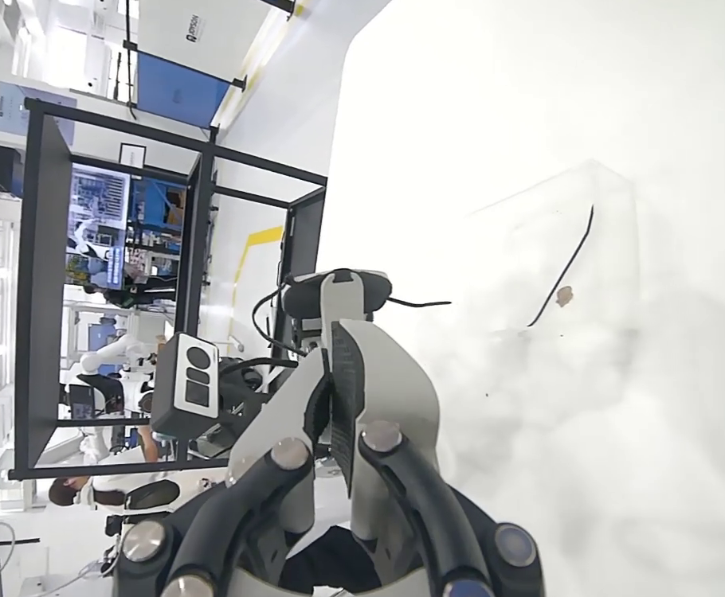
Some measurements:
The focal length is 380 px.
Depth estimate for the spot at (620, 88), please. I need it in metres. around 0.25 metres
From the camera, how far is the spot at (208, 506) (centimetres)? around 7 centimetres
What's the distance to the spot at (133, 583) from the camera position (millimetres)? around 58 millimetres
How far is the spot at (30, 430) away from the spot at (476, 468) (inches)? around 32 inches
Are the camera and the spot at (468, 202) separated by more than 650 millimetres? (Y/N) N
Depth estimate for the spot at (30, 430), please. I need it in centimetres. around 66 centimetres
